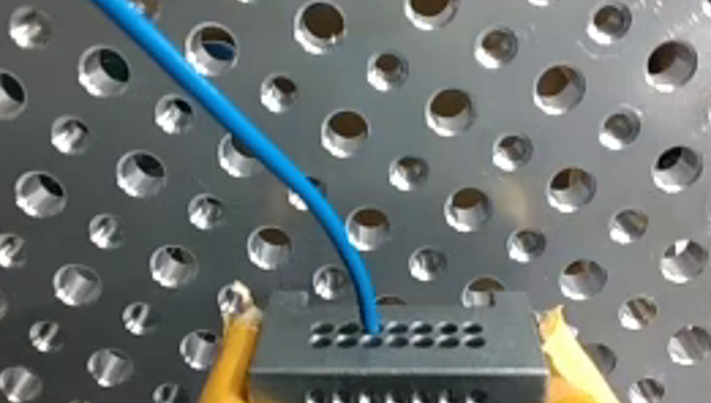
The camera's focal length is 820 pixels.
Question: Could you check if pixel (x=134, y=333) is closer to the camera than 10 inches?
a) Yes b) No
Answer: a) Yes

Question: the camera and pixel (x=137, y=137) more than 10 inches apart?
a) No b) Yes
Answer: a) No

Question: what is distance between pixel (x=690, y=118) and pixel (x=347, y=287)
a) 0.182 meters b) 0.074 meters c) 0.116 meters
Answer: b) 0.074 meters

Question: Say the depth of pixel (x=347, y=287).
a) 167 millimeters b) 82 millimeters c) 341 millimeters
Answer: a) 167 millimeters

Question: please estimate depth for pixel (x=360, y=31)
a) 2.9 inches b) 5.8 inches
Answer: b) 5.8 inches

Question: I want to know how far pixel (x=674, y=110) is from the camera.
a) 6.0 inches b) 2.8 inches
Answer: a) 6.0 inches

